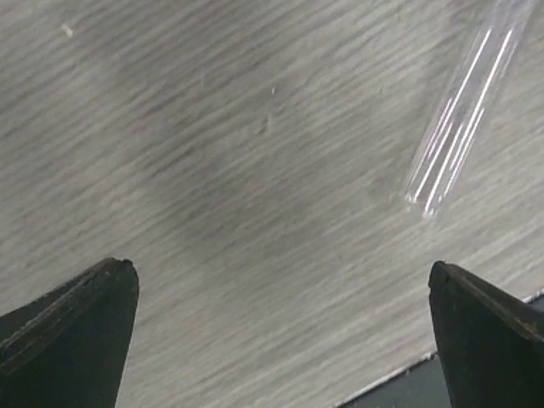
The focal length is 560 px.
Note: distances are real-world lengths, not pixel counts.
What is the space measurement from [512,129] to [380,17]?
64 mm

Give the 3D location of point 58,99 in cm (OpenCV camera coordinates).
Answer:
(-7.1, -3.5, 18.8)

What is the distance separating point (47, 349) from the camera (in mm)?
96

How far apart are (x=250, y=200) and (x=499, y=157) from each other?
3.71 inches

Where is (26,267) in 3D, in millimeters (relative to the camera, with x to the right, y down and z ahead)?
(-88, 23, 202)

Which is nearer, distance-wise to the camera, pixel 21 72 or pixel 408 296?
pixel 21 72

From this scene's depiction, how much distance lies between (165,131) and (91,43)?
0.120ft

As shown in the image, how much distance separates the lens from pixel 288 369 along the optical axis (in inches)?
8.69

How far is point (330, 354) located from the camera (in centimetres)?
22.1

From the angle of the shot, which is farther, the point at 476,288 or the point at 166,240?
the point at 166,240

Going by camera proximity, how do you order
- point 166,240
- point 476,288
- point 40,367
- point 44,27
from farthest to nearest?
point 166,240
point 44,27
point 476,288
point 40,367

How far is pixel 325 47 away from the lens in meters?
0.190

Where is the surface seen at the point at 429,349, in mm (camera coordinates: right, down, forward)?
(64, 59, 223)

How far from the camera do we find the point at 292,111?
0.639 feet

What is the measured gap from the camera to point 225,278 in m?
0.209

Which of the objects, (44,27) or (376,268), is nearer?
(44,27)

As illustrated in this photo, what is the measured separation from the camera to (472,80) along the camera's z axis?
0.196 meters

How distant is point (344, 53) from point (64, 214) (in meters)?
0.113

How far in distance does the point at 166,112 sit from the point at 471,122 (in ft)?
0.357

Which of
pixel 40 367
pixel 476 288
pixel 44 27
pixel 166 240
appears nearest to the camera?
pixel 40 367

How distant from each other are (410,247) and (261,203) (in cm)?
6.0

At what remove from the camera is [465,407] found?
12.0 centimetres

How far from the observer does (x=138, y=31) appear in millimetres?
185
